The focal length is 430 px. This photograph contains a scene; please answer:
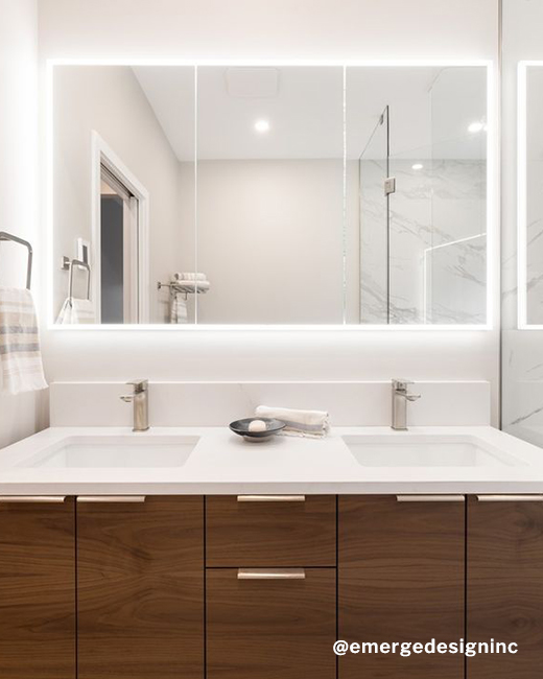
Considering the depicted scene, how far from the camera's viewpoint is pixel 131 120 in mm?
1627

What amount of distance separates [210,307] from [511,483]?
1.10 meters

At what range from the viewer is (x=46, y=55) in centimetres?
159

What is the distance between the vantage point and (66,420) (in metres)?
1.58

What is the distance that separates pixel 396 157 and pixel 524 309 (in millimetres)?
723

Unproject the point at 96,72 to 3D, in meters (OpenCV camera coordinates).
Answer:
(-0.65, -1.00, 1.60)

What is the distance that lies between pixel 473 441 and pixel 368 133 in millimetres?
1181

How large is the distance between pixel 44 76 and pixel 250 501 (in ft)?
5.49

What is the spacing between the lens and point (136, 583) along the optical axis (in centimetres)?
104

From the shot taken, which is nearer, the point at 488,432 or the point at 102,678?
the point at 102,678

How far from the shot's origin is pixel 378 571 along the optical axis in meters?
1.05

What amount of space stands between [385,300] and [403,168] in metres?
0.50

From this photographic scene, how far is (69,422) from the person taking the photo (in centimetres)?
158

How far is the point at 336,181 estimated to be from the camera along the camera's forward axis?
1616mm

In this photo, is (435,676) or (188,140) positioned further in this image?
(188,140)

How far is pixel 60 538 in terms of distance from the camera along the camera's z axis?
3.43 ft

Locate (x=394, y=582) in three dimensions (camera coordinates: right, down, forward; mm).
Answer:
(300, 594, 1045)

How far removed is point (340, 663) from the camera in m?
1.05

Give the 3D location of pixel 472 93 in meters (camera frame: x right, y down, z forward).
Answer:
(0.76, -0.93, 1.61)

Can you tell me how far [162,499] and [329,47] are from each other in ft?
5.44

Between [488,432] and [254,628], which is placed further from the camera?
[488,432]
